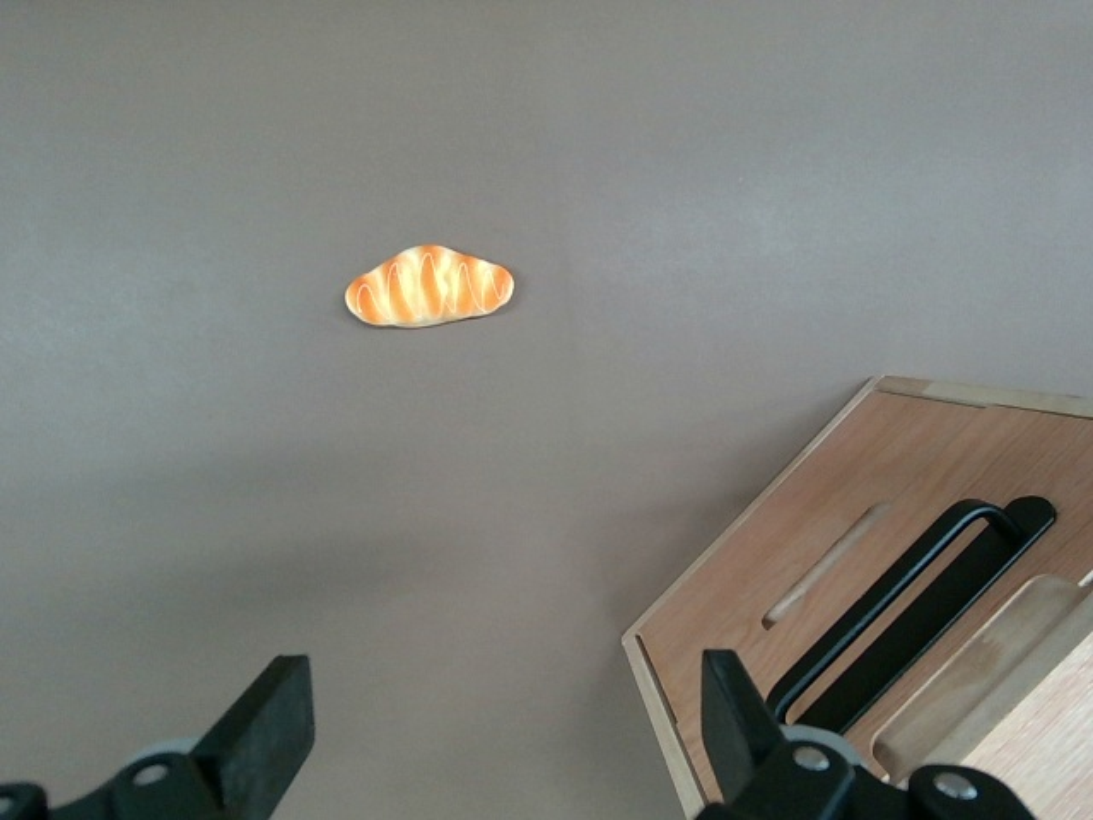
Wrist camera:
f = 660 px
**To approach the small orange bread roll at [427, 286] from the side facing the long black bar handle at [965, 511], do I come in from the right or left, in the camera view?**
right

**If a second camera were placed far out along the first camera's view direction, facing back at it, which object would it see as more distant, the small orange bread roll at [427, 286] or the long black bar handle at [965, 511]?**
the long black bar handle

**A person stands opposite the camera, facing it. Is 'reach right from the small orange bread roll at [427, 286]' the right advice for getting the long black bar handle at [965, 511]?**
no

